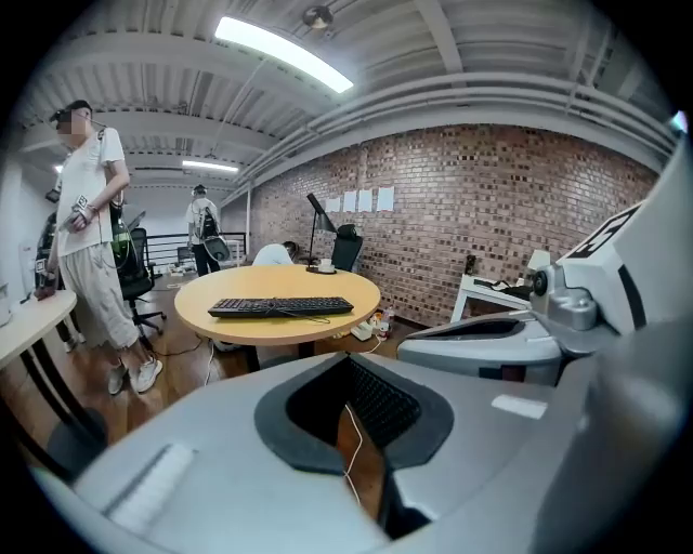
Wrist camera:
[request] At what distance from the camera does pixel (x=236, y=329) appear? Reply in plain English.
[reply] Looks like 0.38 m.
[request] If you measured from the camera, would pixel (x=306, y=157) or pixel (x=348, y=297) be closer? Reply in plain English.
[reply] Pixel (x=348, y=297) is the nearer one.
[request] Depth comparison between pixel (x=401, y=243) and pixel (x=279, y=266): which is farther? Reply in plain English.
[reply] Pixel (x=401, y=243) is deeper.
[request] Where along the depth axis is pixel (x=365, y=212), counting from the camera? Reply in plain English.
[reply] Roughly 2.09 m.
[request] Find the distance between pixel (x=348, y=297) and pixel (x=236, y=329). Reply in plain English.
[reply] It's about 0.44 m.
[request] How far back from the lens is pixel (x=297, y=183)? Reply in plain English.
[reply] The camera is 2.90 m from pixel (x=297, y=183).
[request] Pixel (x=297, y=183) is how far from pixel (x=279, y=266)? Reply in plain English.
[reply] Approximately 2.49 m.
